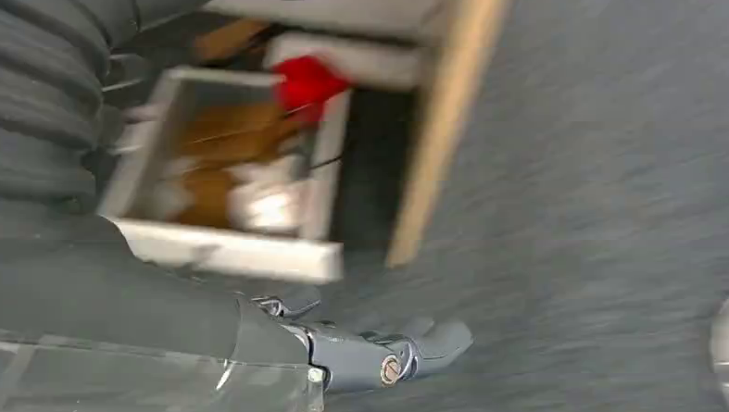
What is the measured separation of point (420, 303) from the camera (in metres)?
0.766

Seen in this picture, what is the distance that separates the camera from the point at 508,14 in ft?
3.655

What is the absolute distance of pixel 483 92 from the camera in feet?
3.248

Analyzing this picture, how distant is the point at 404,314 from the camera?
2.480 feet

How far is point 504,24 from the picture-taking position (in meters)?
1.097
